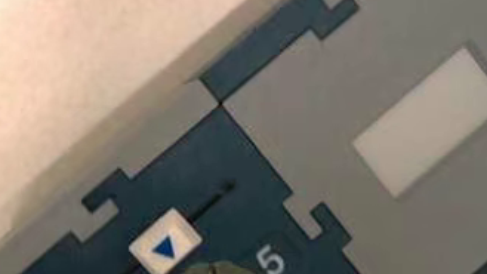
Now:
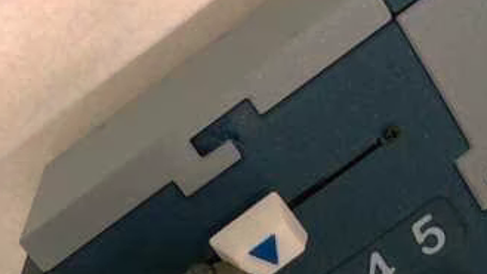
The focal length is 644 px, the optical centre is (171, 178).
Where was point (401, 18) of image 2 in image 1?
[226, 104]
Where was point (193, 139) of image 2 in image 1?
[83, 200]
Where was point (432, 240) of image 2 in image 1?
[274, 265]
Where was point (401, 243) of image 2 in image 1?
[250, 268]
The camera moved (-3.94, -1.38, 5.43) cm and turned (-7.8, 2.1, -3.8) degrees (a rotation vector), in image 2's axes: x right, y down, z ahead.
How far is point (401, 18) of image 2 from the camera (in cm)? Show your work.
In image 1: (226, 104)
Lens distortion: small
Without the rotation = (226, 104) rotated by (7.8, -2.1, 3.8) degrees = (211, 17)
Disparity in x = 211 - 401 = -190 px
Pixels from centre = 211 - 171 = 40 px
Depth = (focal length * move right - pixels from centre * move ahead) / disparity = (644 * (-3.94) - 40 * 5.43) / (-190) = (-2537.36 - 217.2) / (-190) = -2754.56 / (-190) = 14.5 cm
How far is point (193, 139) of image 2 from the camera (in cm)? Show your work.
In image 1: (83, 200)
Lens distortion: small
Without the rotation = (83, 200) rotated by (7.8, -2.1, 3.8) degrees = (60, 105)
Disparity in x = 60 - 193 = -133 px
Pixels from centre = 60 - 171 = -111 px
Depth = (focal length * move right - pixels from centre * move ahead) / disparity = (644 * (-3.94) - (-111) * 5.43) / (-133) = (-2537.36 - (-602.73)) / (-133) = -1934.63 / (-133) = 14.5 cm
